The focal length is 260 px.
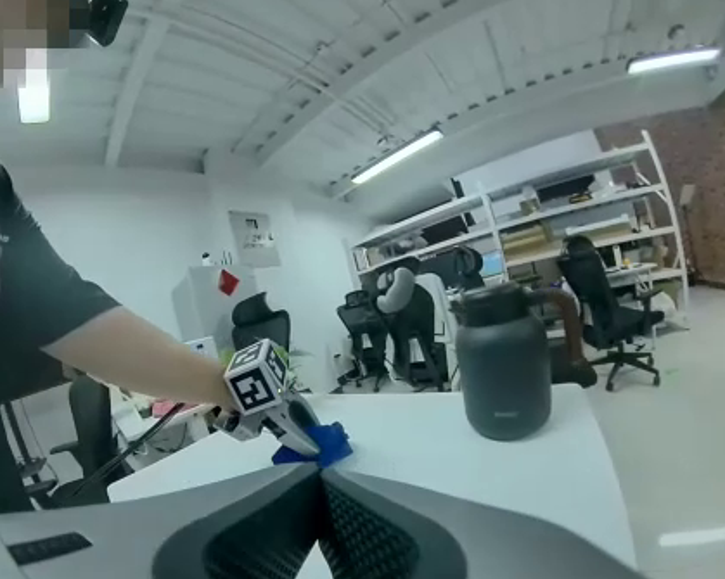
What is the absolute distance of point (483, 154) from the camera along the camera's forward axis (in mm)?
3331

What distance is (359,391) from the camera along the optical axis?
8.803 feet

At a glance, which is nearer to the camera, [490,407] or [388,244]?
[490,407]

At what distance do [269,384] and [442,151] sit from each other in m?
3.910

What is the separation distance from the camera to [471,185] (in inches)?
183.78

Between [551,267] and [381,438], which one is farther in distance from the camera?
[551,267]

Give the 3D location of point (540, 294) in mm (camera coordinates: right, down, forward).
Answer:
(248, 0, 337)

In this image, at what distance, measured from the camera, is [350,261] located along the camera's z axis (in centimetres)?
369.6

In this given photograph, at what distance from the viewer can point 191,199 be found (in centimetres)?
213.7

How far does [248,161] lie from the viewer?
2.554 m

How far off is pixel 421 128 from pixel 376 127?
0.613 m

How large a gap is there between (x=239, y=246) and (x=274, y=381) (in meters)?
2.215

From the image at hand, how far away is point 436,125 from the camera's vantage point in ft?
9.799

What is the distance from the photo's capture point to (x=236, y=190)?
7.672 feet

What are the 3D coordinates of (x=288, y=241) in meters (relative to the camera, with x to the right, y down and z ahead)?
(-0.771, -0.525, 2.694)

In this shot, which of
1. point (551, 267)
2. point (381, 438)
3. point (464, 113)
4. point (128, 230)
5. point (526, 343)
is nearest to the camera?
point (526, 343)

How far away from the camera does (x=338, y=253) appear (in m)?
3.587

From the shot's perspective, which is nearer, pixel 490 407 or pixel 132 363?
pixel 132 363

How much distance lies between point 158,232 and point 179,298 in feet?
2.208

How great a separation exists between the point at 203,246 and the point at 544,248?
10.755ft

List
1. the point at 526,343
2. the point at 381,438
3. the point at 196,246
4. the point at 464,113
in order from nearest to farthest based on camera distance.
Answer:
the point at 526,343 → the point at 381,438 → the point at 196,246 → the point at 464,113

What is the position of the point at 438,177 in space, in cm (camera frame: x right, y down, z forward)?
(110.0, -162.4, 369.9)

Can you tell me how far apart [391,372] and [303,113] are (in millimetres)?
2403
